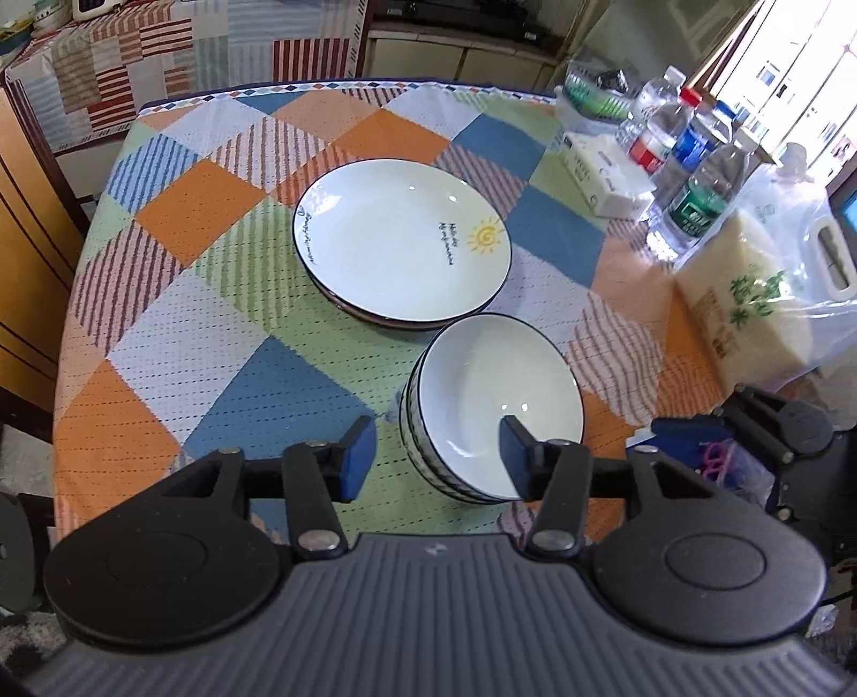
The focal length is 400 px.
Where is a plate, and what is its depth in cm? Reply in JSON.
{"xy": [397, 238], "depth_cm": 38.2}
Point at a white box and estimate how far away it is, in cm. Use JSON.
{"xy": [617, 187], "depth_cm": 47.5}
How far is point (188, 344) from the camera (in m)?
0.306
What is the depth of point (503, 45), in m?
1.184
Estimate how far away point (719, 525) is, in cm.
5.3
